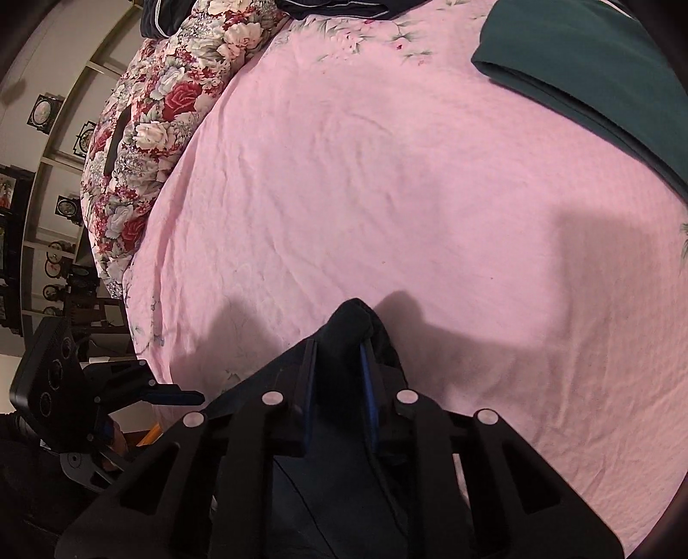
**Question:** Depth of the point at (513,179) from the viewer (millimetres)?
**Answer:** Around 127 millimetres

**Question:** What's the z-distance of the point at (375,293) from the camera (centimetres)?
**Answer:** Around 16.2 centimetres

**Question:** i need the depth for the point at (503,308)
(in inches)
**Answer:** Around 4.9 inches

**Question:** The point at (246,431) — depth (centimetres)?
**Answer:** Around 6.1 centimetres

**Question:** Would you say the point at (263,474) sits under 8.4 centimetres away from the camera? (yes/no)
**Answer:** Yes

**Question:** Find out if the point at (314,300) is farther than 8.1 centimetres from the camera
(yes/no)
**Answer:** Yes

